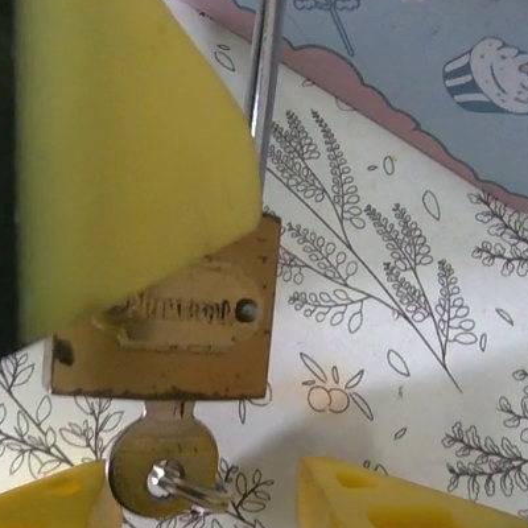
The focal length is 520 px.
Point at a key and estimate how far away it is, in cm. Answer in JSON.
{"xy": [168, 440], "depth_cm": 6.9}
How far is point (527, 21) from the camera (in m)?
0.079
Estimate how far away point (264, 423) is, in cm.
10.5
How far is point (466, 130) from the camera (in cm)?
10.4
